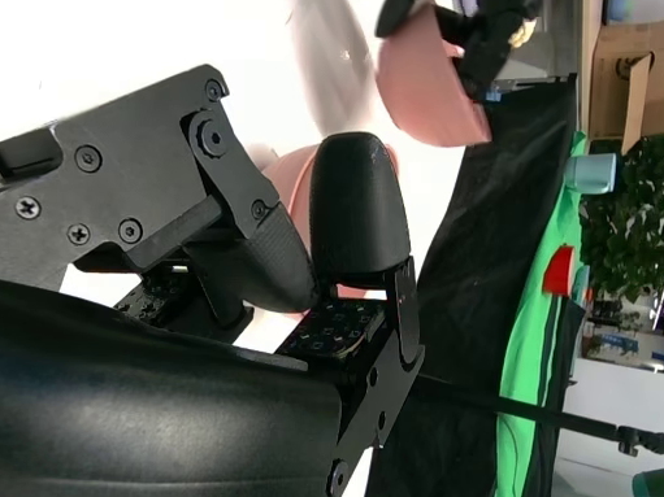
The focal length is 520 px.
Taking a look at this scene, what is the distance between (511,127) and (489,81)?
0.692 metres

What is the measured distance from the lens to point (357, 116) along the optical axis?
1.540ft

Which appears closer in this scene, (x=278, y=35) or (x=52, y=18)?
(x=52, y=18)

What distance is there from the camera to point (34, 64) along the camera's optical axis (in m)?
0.212

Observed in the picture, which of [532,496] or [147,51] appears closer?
[147,51]

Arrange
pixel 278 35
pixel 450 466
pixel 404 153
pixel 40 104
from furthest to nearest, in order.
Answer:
pixel 450 466, pixel 404 153, pixel 278 35, pixel 40 104

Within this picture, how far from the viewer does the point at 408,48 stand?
0.358m

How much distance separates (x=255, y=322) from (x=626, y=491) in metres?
1.885

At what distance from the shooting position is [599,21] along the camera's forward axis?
5.118 feet

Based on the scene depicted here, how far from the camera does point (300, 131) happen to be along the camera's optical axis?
0.389 meters

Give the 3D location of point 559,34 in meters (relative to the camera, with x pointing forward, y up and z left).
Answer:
(1.479, 0.623, -0.661)

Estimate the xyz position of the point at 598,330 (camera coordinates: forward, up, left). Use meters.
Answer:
(4.024, -0.661, -2.155)

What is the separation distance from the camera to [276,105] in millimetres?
359

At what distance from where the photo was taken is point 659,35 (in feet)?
4.927

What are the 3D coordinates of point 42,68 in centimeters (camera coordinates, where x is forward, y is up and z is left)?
(21.5, 7.4, 11.8)

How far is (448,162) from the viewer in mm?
717

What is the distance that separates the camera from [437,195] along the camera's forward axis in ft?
2.267

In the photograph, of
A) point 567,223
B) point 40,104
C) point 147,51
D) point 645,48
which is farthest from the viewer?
point 645,48

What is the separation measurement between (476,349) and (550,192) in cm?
32.3

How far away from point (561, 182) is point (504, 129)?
0.488ft

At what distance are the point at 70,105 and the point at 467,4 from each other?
51.0cm

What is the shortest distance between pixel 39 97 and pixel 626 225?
3132 mm

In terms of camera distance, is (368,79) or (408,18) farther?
(368,79)
